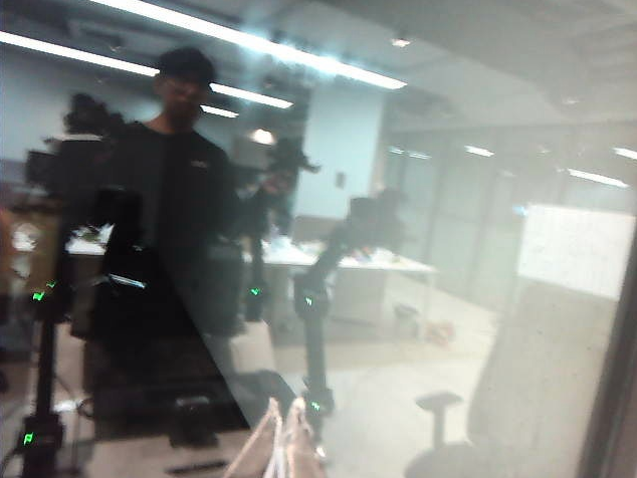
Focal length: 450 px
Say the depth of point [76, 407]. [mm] 1206 mm, roughly.
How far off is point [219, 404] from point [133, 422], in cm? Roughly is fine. Somewhere around 22 cm.
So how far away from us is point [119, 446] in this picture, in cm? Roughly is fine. The camera is 109 cm from point [119, 446].
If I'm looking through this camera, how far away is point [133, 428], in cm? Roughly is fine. Close to 115 cm.
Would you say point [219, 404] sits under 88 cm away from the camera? no
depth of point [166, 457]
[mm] Maybe 1076 mm.
